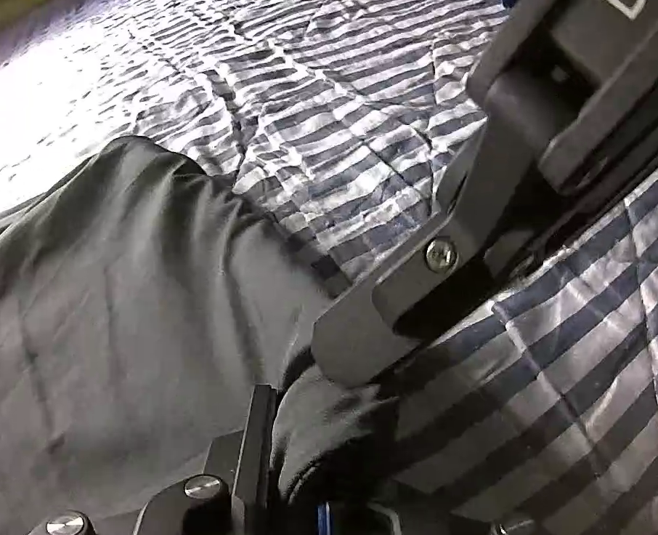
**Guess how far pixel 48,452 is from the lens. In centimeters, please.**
14.8

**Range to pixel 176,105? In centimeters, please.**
32.7

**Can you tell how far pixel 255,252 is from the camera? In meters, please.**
0.187

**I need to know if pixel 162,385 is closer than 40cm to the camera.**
yes

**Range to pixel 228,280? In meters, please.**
0.183

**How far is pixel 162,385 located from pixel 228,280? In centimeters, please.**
5.1

